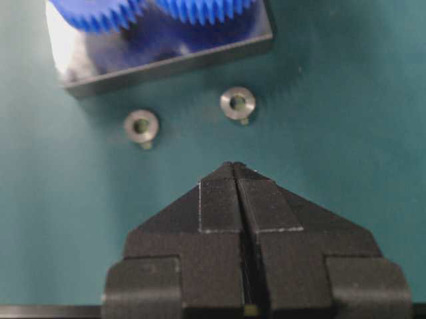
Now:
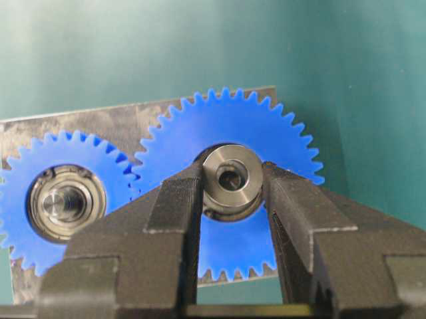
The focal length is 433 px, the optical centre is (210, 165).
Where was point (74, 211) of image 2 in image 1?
out of view
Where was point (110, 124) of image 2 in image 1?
out of view
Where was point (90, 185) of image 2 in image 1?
out of view
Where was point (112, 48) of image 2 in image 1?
out of view
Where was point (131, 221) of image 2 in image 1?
on the gripper
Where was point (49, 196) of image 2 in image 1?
out of view
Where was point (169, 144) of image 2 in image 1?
out of view
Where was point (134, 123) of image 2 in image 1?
out of view
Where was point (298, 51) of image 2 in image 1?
out of view
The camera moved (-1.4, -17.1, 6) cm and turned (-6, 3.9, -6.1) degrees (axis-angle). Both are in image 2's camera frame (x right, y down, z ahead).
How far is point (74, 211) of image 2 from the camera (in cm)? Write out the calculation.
Match in image 1: out of view, so can't triangulate
Depth ≈ 18.2 cm
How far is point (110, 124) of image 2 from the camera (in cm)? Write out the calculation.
Match in image 1: out of view, so can't triangulate
Depth ≈ 23.0 cm
